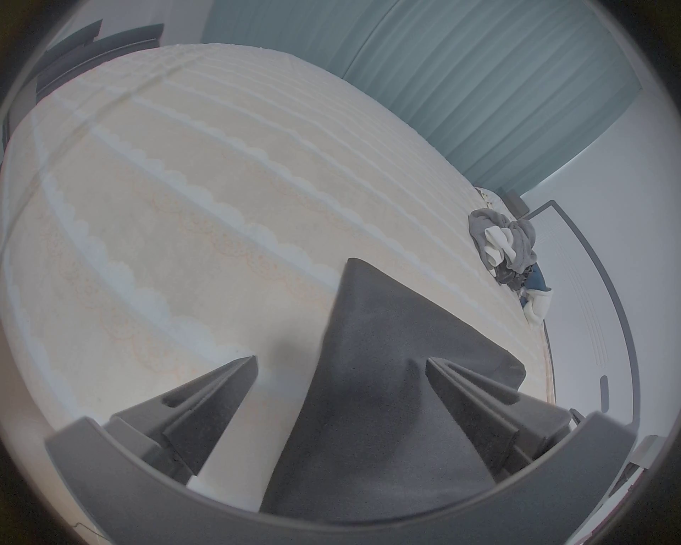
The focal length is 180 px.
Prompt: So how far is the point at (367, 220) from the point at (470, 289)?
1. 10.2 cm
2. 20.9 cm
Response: 2

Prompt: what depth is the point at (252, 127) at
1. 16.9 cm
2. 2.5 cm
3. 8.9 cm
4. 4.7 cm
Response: 1

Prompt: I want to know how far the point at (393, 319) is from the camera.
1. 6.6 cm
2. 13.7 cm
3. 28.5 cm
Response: 2

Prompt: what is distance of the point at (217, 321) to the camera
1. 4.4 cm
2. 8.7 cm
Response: 2

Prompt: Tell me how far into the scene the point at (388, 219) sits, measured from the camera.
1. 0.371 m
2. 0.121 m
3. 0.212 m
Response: 3

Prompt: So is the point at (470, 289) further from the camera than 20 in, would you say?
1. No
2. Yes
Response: 1

